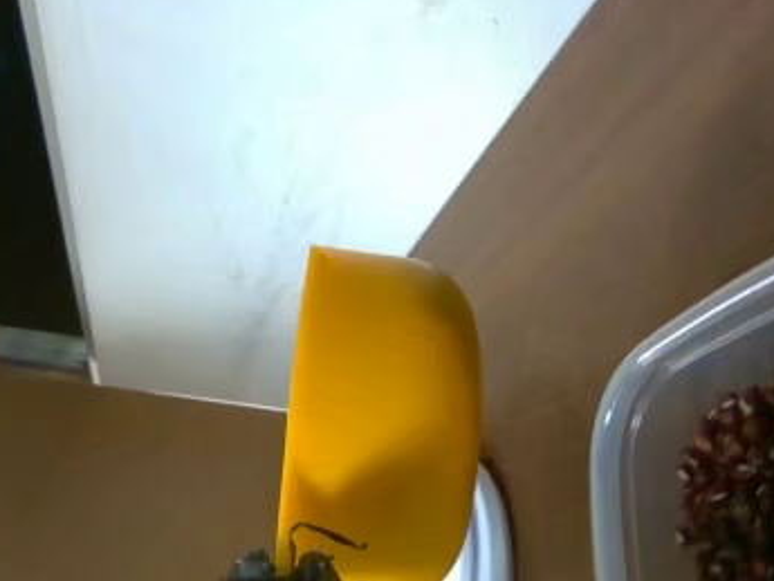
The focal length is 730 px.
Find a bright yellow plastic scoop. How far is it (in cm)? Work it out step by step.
Position in the image: (384, 395)
Endpoints: (290, 419), (478, 437)
Apparent size = √((478 − 290)² + (437 − 419)²) = 189 px
Physical size ≈ 2.9 cm
Depth = focal length × physical size ÷ apparent size = 730 × 2.9 ÷ 189 = 11.2 cm
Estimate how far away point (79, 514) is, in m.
1.224
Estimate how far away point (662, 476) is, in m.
0.243
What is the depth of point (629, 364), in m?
0.240
